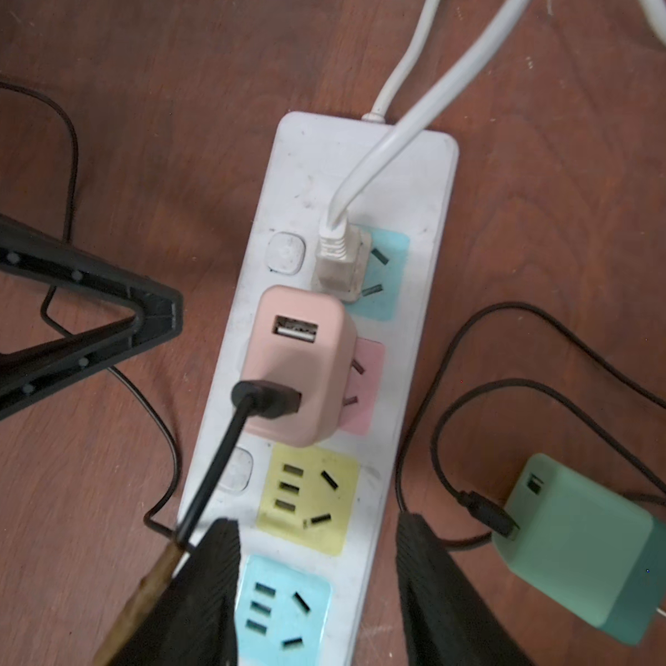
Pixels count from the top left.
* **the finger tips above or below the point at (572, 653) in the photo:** Above
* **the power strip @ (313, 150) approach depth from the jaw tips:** 11.1 cm
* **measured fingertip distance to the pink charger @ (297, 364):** 4.3 cm
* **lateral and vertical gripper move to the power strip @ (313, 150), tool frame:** Left: 0.7 cm, up: 8.1 cm
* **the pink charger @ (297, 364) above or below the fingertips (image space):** Above
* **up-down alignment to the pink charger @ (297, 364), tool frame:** Up: 3.6 cm
